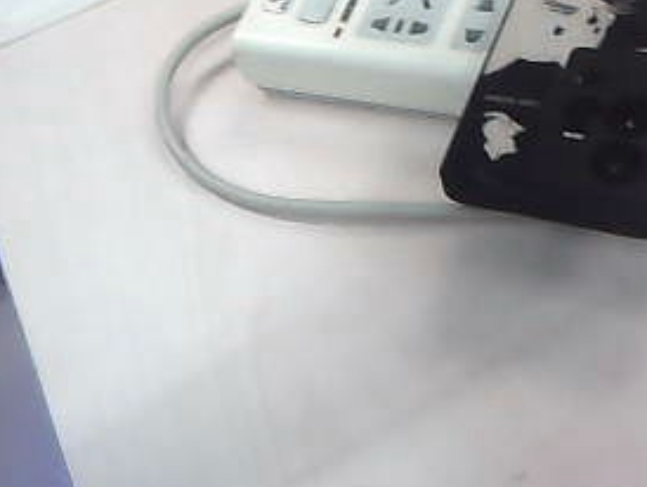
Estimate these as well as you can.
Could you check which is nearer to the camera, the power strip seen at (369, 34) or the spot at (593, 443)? The spot at (593, 443), I think.
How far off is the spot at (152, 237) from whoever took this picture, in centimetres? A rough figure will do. Depth: 45 centimetres.
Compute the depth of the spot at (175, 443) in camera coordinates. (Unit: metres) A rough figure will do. The camera is 0.40 metres from the spot at (175, 443).
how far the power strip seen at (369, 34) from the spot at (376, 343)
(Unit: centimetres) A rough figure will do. Just about 13 centimetres.
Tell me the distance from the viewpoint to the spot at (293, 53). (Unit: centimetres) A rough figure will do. Around 45 centimetres.
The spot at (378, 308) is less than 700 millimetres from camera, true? Yep.
